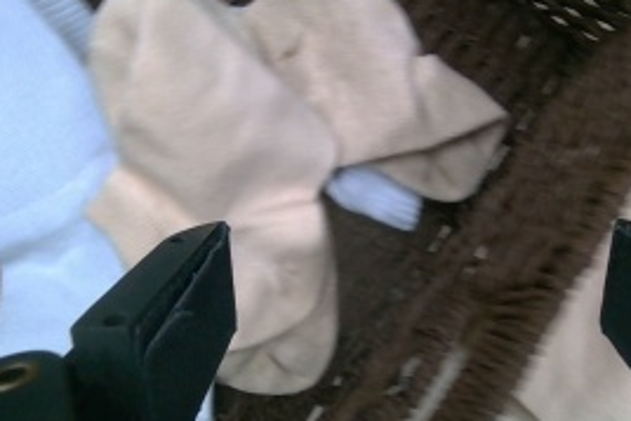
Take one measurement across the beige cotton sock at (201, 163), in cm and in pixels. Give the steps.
True span ~ 14.3 cm
Edges: (94, 29), (335, 330)
Apparent span = sqrt((335 - 94)**2 + (330 - 29)**2) = 386 px
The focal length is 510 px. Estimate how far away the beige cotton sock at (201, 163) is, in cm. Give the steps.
Distance from the camera = focal length * true span / apparent span = 510 * 14.3 / 386 = 18.9 cm
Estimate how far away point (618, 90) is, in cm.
17.6
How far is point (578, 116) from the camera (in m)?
0.193
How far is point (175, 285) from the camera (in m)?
0.074
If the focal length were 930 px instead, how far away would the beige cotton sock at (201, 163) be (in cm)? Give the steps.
Distance from the camera = focal length * true span / apparent span = 930 * 14.3 / 386 = 34.5 cm
